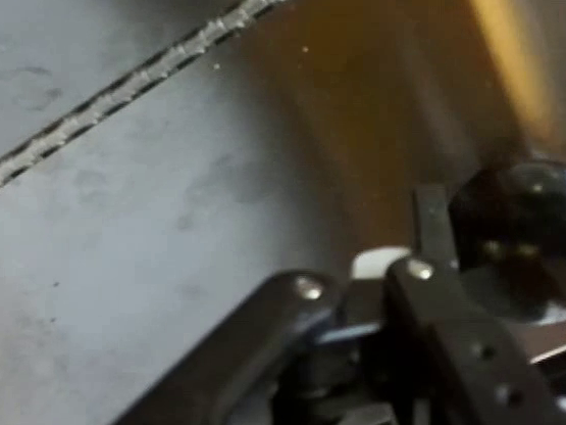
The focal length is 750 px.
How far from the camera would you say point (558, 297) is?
0.165 m

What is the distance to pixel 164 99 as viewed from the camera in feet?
0.660

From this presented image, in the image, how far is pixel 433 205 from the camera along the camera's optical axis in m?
0.155

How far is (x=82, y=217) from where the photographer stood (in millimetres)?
234

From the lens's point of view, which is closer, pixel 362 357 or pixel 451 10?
pixel 362 357

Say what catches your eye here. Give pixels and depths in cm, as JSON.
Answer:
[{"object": "round black knob", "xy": [534, 213], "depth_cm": 16.0}]

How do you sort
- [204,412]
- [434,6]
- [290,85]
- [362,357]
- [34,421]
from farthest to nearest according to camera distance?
1. [34,421]
2. [290,85]
3. [434,6]
4. [362,357]
5. [204,412]

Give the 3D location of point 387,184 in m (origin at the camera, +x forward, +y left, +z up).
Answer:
(0.205, -0.029, 0.008)

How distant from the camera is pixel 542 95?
0.593 ft

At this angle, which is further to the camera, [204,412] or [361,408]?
[361,408]

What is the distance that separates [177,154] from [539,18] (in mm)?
103

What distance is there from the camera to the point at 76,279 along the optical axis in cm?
25.1

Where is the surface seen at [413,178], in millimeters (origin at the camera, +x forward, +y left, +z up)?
(202, -36, 9)

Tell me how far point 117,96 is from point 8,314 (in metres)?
0.099

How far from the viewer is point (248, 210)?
220 mm

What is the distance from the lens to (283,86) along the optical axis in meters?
0.193

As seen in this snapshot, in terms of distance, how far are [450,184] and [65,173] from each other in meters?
0.108

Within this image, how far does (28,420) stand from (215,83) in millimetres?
157
